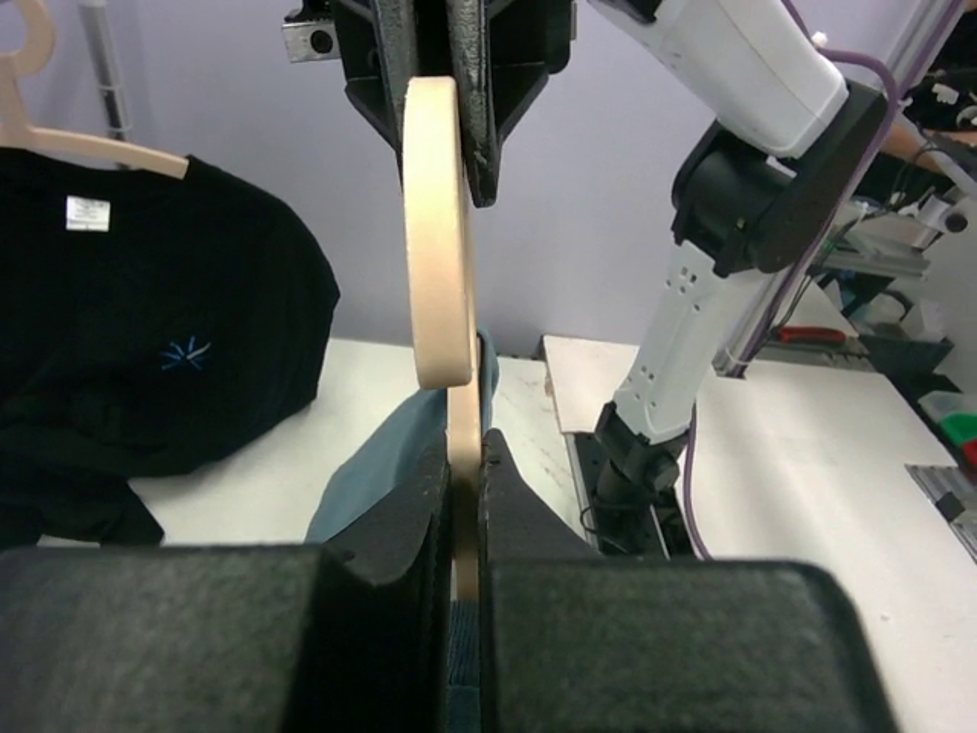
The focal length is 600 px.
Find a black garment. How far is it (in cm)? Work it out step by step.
Pixel: (164, 336)
Opposite edges: (169, 179), (169, 474)
Span in pixels = 474 - 179 = 295 px
Actual span ≈ 27.5 cm
Distance from the camera = focal length · actual span / span in pixels = 600 · 27.5 / 295 = 55.9 cm
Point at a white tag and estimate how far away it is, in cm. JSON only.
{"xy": [86, 214], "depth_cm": 50.1}
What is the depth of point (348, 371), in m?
0.78
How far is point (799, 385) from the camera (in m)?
0.95
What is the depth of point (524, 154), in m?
0.72
